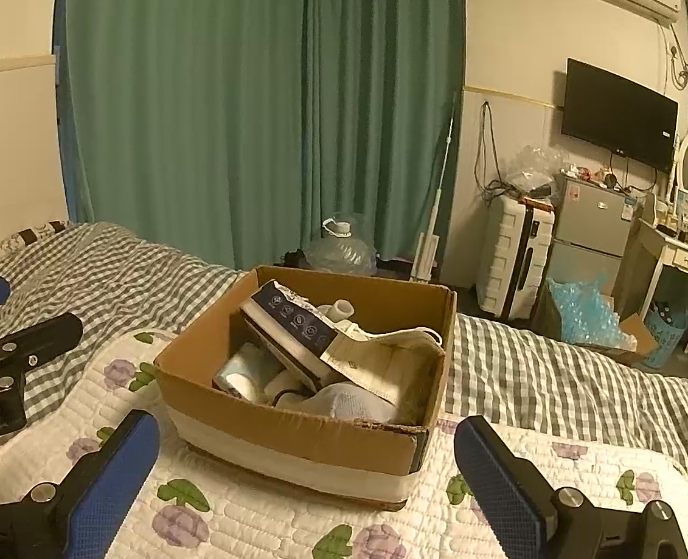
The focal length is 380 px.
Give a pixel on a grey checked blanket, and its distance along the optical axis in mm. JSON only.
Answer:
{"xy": [583, 380], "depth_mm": 428}

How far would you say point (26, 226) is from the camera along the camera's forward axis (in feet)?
2.199

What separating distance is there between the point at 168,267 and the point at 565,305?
55.42 inches

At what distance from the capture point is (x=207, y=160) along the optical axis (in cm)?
140.3

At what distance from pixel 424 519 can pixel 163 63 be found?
55.23 inches

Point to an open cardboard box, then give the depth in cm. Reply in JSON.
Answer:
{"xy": [295, 435], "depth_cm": 23.4}

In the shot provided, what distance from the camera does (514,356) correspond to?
0.443m

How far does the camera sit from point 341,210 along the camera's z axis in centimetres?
231.7

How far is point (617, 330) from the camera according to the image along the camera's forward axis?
1.178 metres

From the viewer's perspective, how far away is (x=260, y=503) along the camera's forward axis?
271mm

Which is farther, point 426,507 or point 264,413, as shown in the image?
point 426,507

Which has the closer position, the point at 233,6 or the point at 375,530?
the point at 375,530

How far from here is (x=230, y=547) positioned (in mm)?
235

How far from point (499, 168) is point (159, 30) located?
1.735m

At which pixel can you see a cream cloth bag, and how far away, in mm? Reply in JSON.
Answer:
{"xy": [388, 355], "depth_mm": 296}

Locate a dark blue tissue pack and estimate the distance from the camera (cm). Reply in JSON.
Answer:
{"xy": [289, 320], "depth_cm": 34.0}

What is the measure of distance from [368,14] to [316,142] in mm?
872

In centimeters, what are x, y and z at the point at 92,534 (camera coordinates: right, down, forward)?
(-5.2, 5.3, 5.2)

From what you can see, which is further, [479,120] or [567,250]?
[479,120]

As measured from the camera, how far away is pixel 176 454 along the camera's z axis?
12.03 inches

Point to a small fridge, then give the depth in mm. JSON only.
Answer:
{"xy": [595, 235], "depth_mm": 1473}

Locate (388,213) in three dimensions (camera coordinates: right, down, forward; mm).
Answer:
(269, -398, 2225)
